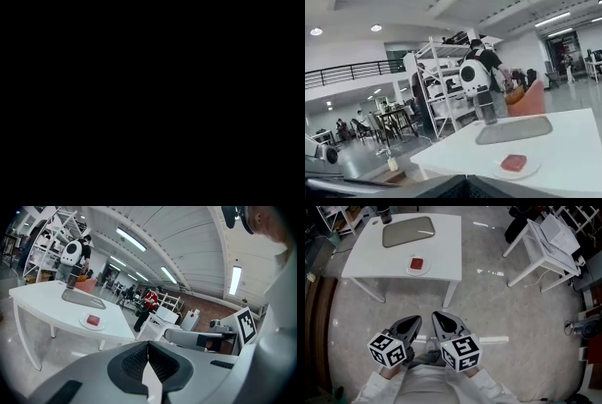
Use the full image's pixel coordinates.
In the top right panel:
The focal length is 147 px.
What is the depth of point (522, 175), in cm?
36.9
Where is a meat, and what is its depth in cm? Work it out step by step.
Location: (513, 163)
Edge pixels: (500, 163), (525, 163)
Size in pixels = 525 − 500 = 25 px
Real size ≈ 7.4 cm
Distance from the camera = focal length × real size ÷ size in pixels = 147 × 7.4 ÷ 25 = 43.5 cm
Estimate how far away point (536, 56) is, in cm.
455.1
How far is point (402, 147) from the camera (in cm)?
282.2
